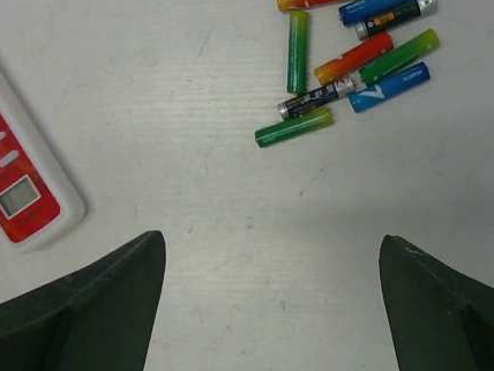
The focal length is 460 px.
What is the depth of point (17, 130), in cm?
26.5
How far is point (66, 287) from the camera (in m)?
0.095
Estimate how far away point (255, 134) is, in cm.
25.4
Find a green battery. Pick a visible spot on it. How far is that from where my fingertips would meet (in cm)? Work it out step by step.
Where the fingertips would meet: at (270, 243), depth ≈ 14.9 cm
Green battery: at (298, 19), depth ≈ 24.1 cm
Ahead = object depth − fingertip depth = 24.1 − 14.9 = 9.2 cm
Right of the fingertips ≈ 1.3 cm
Down from the fingertips ≈ -10.7 cm
Distance = √(ahead² + right² + down²) = √(9.2² + 1.3² + (-10.7)²) = 14.2 cm
